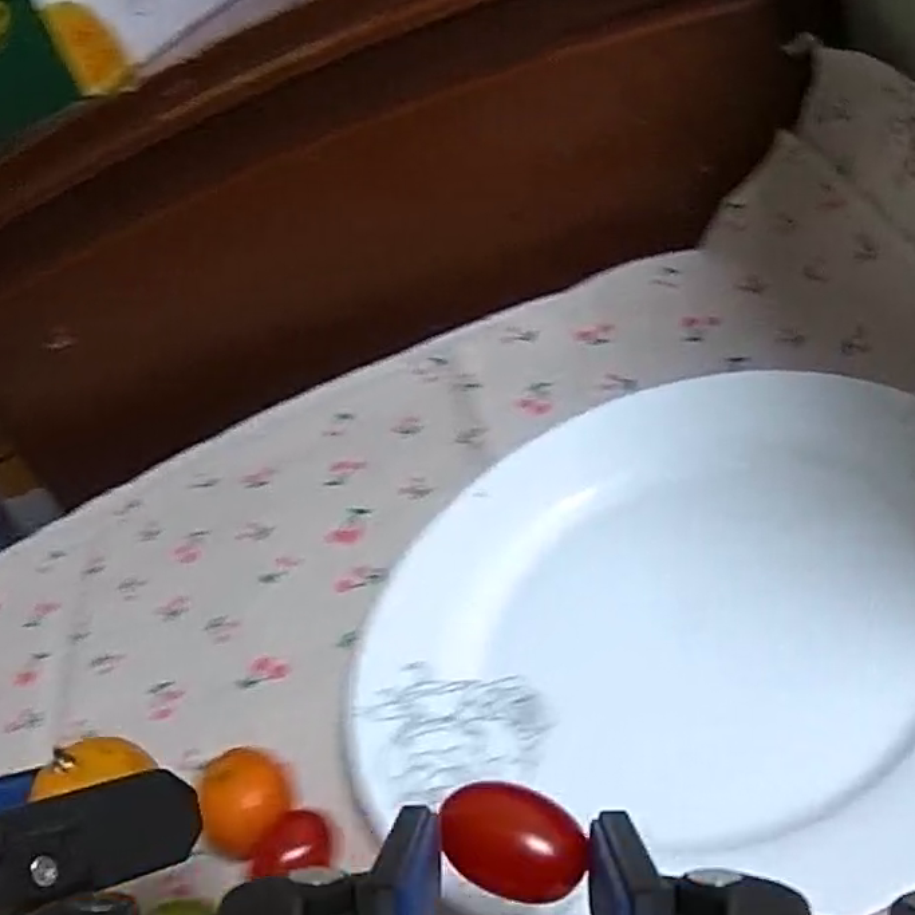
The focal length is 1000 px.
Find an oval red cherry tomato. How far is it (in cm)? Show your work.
Pixel: (516, 841)
Edge pixels: (484, 890), (539, 795)
Apparent size = √((539 - 484)² + (890 - 795)²) = 110 px
Physical size ≈ 1.7 cm
Depth = focal length × physical size / apparent size = 1000 × 1.7 / 110 = 15.5 cm
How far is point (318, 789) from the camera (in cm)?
28.3
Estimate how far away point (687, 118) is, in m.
0.38
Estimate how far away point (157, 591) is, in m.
0.38
